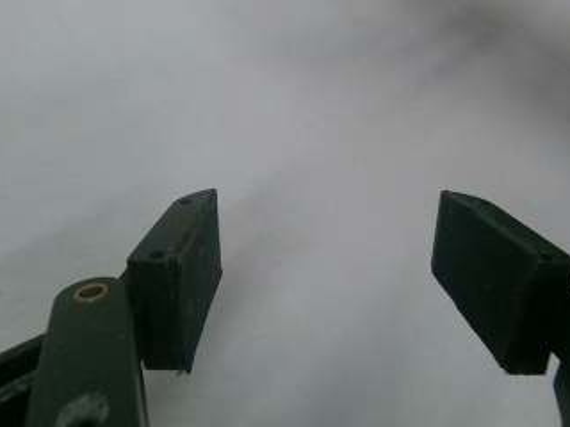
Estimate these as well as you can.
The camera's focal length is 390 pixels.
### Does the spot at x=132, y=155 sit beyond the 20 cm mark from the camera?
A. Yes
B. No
B

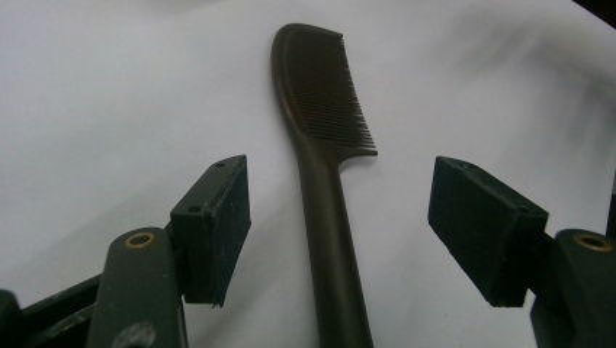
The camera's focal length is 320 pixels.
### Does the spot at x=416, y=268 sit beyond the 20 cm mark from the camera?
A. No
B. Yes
A

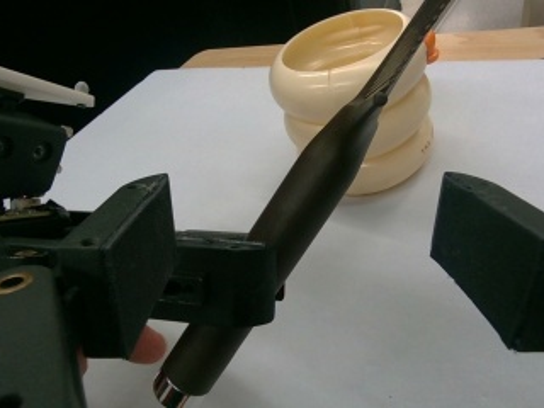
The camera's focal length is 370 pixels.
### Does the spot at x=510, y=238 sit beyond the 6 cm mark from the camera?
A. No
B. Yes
B

